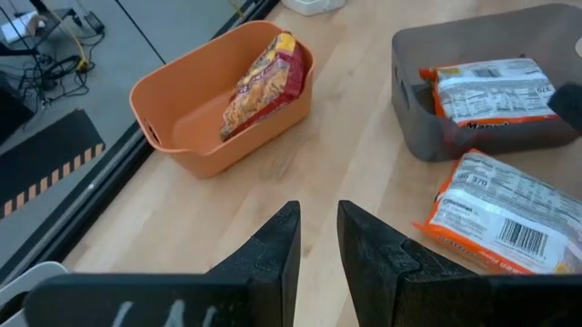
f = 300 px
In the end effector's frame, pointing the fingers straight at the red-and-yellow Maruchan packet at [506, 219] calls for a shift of 16.8 centimetres to the right and 7.0 centimetres down.
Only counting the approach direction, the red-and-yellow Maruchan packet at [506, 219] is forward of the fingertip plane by 11.9 centimetres.
